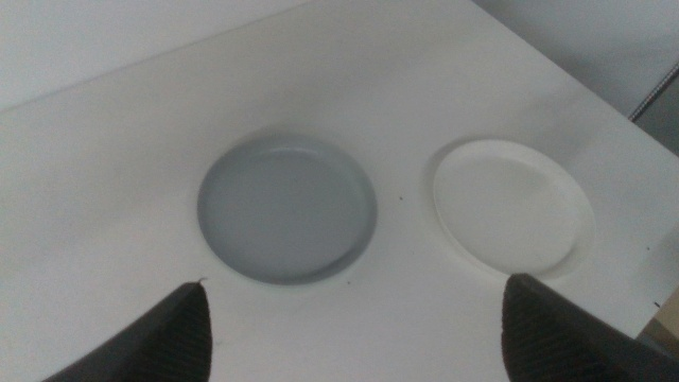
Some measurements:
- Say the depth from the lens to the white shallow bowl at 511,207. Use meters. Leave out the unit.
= 0.574
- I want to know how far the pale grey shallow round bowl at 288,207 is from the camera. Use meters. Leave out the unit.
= 0.533
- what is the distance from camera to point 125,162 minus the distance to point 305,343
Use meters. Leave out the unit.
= 0.096
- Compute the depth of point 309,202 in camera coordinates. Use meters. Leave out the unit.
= 0.540
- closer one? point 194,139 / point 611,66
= point 194,139
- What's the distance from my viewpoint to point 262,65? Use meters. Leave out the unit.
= 0.682
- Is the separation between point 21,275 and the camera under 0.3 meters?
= No
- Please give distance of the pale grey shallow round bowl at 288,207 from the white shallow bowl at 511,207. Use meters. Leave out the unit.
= 0.265
